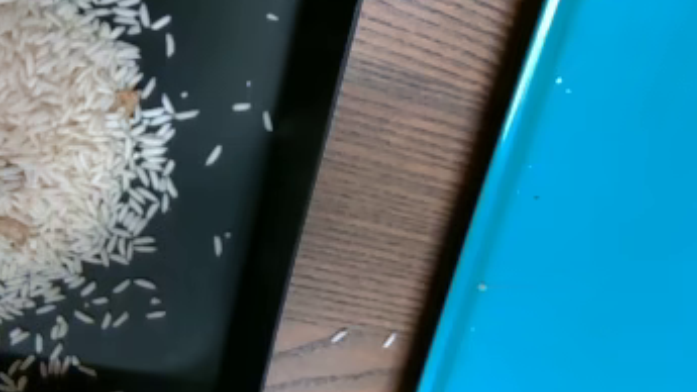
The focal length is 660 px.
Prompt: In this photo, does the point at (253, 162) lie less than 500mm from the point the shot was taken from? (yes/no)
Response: Yes

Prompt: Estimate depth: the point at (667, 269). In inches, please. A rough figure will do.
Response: About 9in from the camera.

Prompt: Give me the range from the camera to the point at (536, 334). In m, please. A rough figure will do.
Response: Around 0.24m.

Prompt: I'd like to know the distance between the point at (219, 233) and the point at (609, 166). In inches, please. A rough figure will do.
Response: I get 5in.

